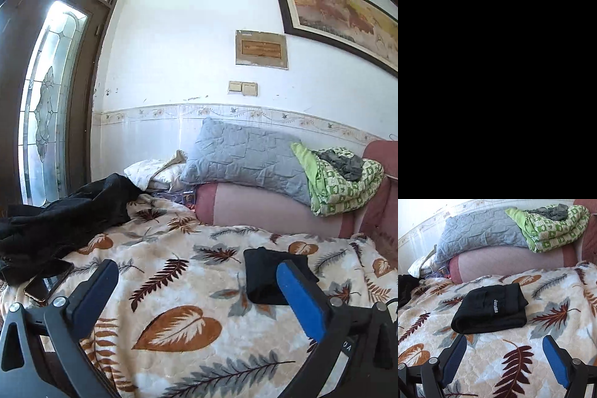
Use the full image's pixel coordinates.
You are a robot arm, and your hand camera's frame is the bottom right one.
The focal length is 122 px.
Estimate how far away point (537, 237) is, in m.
0.50
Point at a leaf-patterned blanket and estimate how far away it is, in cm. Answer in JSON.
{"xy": [575, 325], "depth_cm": 23.7}
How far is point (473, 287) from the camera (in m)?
0.55
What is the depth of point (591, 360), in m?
0.16
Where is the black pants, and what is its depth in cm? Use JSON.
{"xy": [490, 308], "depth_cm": 30.6}
